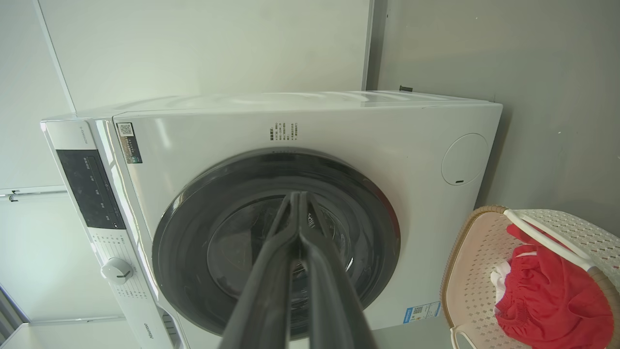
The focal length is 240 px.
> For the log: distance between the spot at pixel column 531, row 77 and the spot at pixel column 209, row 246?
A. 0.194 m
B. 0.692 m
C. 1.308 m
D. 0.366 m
B. 0.692 m
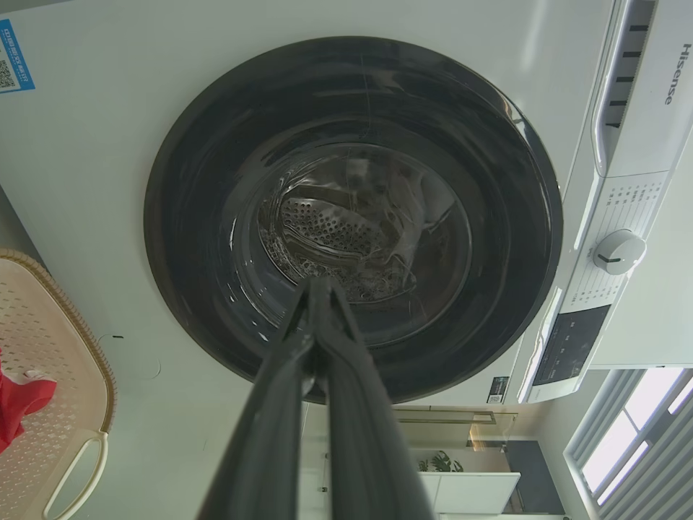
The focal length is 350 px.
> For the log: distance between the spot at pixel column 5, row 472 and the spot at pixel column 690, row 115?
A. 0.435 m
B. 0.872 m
B. 0.872 m
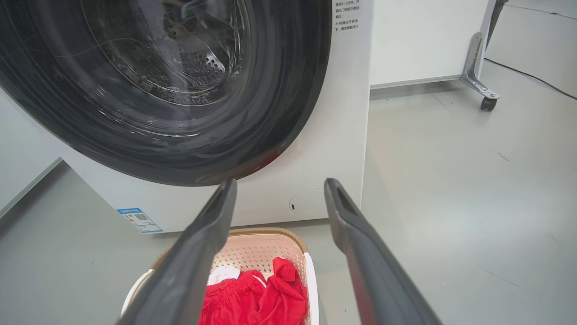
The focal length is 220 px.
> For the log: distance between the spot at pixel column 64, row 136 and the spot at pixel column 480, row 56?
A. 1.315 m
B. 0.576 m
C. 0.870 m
A. 1.315 m
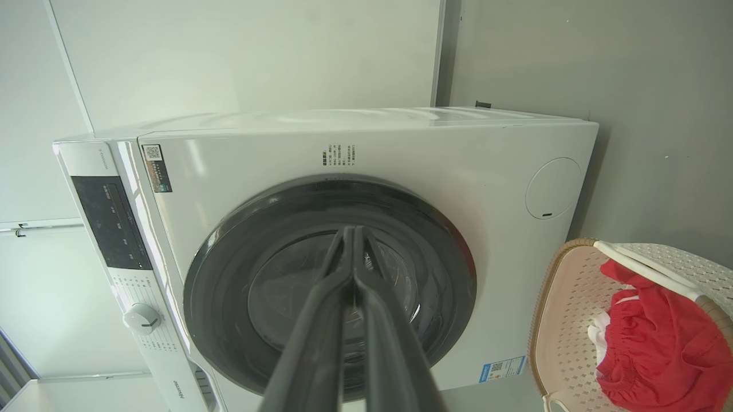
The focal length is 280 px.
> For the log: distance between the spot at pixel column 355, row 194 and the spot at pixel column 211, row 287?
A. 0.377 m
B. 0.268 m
B. 0.268 m
